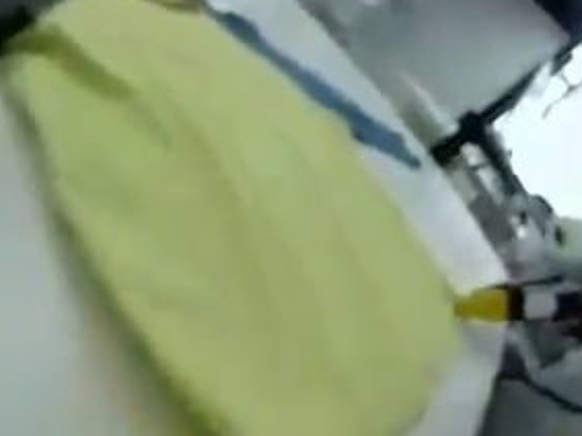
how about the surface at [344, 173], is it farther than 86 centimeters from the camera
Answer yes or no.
no

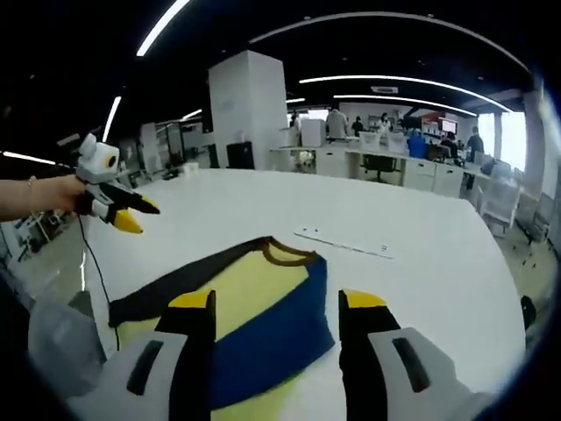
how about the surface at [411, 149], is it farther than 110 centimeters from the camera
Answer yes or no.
yes

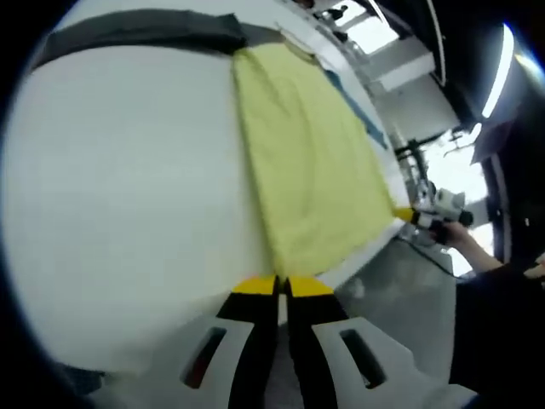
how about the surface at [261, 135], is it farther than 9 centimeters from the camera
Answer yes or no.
yes

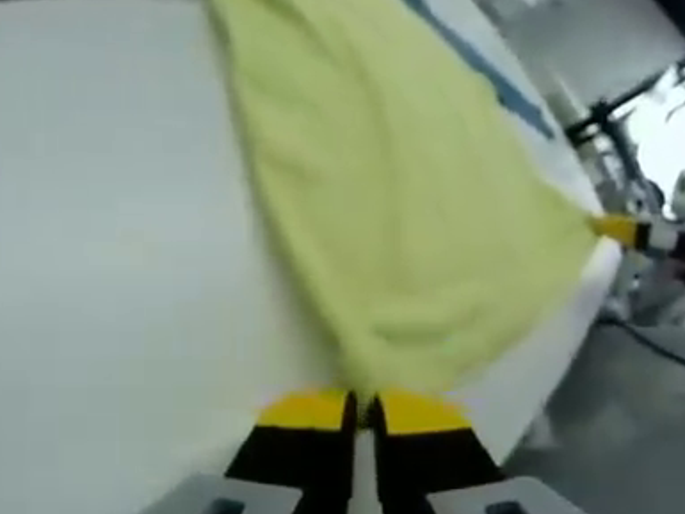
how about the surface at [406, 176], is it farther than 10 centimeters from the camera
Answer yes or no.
yes

